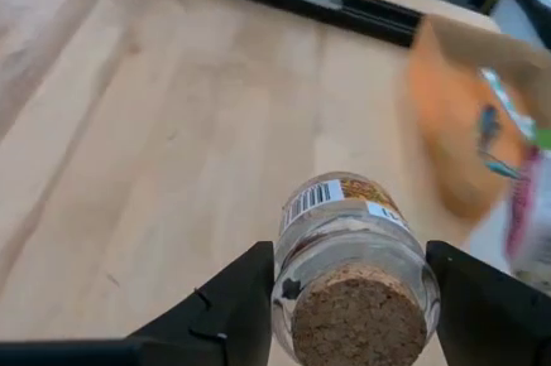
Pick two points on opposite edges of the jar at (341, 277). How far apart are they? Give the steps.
Actual span ≈ 3.6 cm
Edge pixels: (275, 273), (438, 285)
Span in pixels = √((438 − 275)² + (285 − 273)²) = 163 px
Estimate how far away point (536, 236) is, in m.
0.286
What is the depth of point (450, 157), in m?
0.386
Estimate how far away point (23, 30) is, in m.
0.358
